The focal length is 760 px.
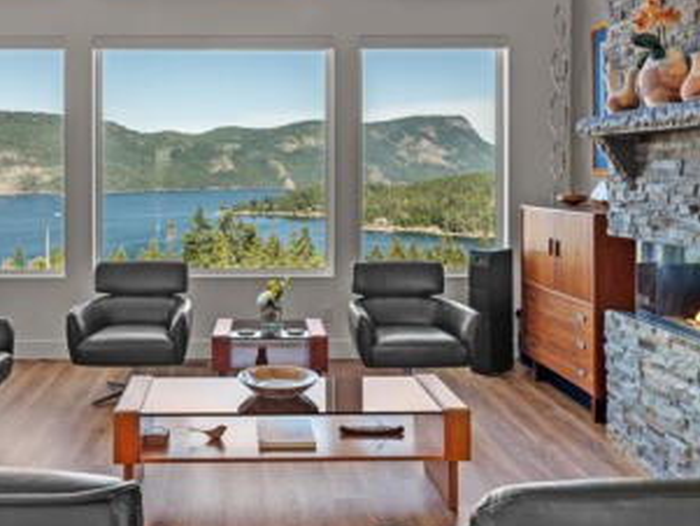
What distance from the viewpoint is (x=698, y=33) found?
350 centimetres

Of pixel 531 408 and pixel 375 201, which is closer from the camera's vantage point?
pixel 531 408

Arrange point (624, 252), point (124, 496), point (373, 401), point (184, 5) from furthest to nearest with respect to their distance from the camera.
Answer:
1. point (184, 5)
2. point (624, 252)
3. point (373, 401)
4. point (124, 496)

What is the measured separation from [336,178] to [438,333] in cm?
172

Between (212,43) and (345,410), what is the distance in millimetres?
3493

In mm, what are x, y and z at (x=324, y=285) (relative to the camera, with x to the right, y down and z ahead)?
(-223, 165, 6072)

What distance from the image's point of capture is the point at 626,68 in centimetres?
416

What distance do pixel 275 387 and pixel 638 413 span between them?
5.96 feet

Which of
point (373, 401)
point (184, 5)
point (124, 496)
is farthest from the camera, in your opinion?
point (184, 5)

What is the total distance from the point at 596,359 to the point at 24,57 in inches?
182

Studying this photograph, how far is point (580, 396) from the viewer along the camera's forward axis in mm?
5110

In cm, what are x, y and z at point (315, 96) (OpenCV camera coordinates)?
(-29, -133, 599)

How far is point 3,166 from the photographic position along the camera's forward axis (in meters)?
5.72

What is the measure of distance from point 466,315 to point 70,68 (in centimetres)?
349

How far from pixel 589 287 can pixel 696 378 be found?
125cm

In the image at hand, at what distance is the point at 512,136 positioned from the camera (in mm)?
6102

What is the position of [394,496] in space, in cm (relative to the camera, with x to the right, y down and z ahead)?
(17, 101, 346)

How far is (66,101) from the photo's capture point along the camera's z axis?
5650 millimetres

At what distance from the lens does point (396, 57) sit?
602 cm

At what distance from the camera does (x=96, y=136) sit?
5754 mm

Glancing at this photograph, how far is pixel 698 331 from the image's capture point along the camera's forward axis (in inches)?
145

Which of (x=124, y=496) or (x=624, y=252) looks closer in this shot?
(x=124, y=496)
